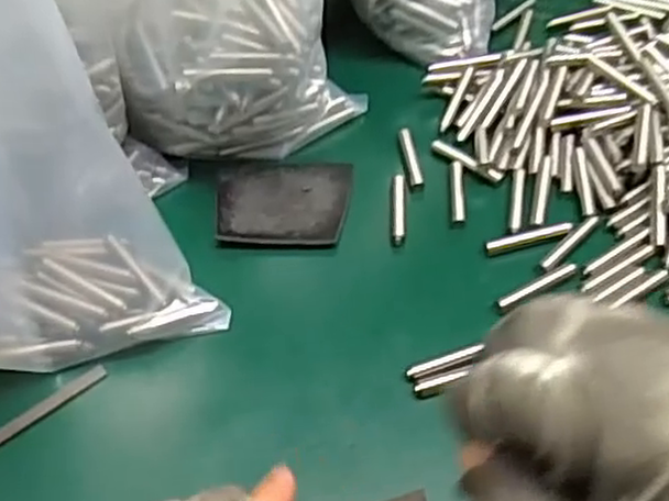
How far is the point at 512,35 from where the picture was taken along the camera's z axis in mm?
565

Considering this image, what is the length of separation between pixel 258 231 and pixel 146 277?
75mm

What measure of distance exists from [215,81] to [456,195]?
5.79 inches

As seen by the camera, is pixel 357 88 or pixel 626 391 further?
pixel 357 88

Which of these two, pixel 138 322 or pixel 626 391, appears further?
pixel 138 322

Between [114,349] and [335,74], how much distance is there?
0.829 ft

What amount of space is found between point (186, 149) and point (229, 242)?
0.076 metres

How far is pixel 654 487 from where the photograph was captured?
0.180 metres

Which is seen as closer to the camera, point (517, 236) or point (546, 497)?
point (546, 497)

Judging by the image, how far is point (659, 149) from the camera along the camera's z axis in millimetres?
450

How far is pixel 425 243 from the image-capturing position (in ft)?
1.416

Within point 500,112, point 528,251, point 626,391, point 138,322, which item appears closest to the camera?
point 626,391

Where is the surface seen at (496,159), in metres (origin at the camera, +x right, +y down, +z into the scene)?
(0.094, -0.052, 0.469)

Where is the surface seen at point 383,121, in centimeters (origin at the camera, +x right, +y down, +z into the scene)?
(3.0, -8.0, 50.6)

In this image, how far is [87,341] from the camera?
377mm

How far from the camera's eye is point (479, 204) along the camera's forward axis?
0.451m

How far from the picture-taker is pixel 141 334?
0.377 meters

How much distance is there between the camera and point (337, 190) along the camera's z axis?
0.458 metres

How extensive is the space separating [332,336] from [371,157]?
0.437 ft

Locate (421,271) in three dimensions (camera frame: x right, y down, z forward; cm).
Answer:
(4.6, 1.2, 41.8)

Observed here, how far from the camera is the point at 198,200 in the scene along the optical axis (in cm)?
45.6

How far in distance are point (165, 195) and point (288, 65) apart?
0.105 metres

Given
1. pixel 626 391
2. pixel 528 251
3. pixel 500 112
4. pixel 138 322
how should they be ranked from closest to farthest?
pixel 626 391 < pixel 138 322 < pixel 528 251 < pixel 500 112
